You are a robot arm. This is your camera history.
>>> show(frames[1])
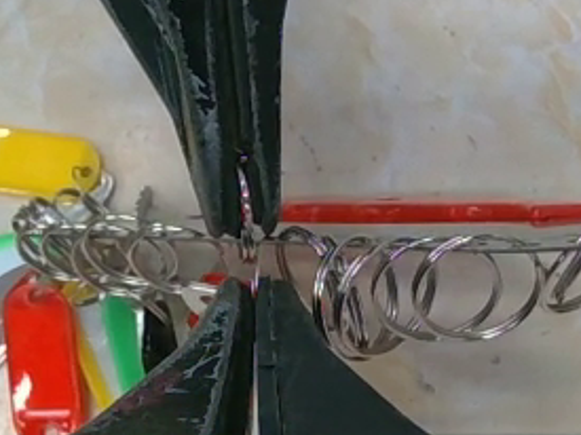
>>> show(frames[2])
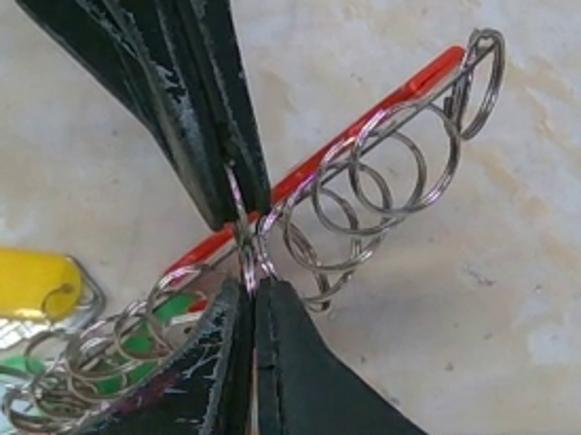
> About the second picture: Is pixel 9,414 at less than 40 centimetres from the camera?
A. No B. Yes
B
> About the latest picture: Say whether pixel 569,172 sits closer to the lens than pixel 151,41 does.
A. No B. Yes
A
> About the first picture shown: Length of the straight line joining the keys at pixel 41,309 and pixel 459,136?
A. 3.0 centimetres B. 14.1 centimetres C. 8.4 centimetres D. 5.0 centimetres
B
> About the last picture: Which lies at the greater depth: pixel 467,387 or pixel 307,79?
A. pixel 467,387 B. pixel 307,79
B
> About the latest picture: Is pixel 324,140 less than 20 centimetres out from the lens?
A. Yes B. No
B
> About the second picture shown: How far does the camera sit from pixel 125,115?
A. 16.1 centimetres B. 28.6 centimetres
B
